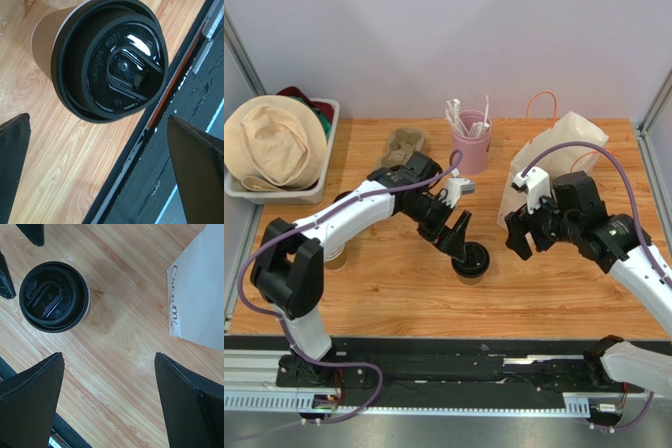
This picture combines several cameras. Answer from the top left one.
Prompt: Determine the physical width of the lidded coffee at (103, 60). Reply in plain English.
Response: Approximately 8.0 centimeters.

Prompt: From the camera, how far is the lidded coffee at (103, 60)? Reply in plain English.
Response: The depth is 14.9 centimeters.

